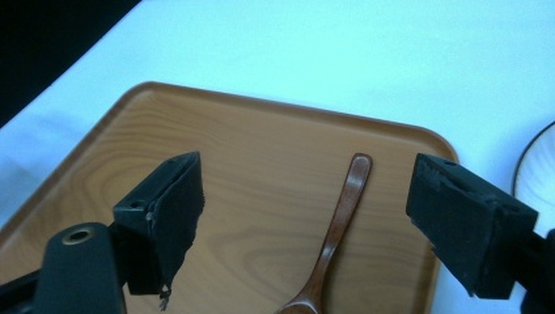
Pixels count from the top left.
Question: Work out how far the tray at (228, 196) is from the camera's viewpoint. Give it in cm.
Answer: Approx. 24.7 cm.

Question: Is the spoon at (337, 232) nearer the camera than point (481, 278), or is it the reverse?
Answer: Point (481, 278).

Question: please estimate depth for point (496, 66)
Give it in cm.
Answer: Approx. 25.1 cm.

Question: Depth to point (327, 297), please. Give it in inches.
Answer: Approx. 7.2 in.

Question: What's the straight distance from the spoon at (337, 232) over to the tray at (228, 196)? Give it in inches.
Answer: Approx. 3.8 in.

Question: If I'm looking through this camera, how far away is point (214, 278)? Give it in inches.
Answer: Approx. 8.3 in.

